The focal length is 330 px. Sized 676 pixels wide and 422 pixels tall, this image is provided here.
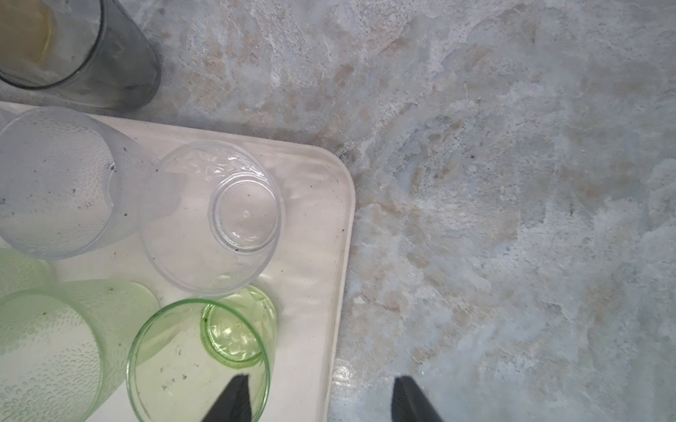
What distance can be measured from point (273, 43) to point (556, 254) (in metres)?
0.25

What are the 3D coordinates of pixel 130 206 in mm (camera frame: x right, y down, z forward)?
(-112, -3, 176)

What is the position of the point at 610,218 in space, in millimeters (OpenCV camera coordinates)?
(195, 5, 252)

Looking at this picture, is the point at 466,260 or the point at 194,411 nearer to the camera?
the point at 194,411

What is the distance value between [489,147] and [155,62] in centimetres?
25.0

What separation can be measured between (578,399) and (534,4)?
271 mm

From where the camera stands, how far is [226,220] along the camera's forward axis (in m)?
0.24

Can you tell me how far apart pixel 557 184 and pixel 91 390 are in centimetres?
31.4

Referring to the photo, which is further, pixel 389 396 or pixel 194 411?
pixel 389 396

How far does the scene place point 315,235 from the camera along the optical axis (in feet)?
0.81

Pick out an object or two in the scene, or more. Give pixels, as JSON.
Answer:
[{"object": "bright green glass", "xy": [201, 371]}]

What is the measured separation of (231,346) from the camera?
0.24m

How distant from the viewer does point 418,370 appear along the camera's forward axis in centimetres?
25.2

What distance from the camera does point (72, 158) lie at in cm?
16.4

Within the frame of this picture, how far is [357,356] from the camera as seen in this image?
0.25 meters

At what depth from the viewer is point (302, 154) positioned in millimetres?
240

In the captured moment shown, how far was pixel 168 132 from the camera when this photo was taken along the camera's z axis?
0.772 feet
